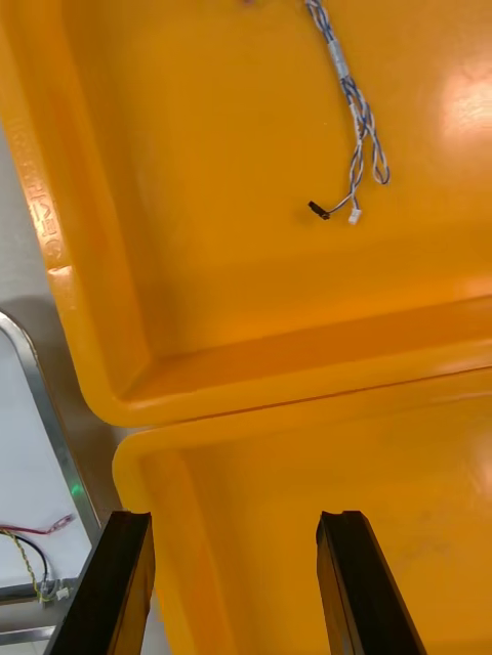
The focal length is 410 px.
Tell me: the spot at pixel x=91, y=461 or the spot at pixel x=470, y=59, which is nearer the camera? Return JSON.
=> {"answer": "spot at pixel x=470, y=59"}
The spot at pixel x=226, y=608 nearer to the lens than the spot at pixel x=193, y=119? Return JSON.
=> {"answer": false}
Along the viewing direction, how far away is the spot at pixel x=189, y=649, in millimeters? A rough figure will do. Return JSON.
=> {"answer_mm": 252}
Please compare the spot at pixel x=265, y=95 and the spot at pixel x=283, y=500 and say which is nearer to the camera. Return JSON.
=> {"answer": "spot at pixel x=265, y=95"}
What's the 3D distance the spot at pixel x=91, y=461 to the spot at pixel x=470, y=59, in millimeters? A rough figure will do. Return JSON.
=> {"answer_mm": 356}
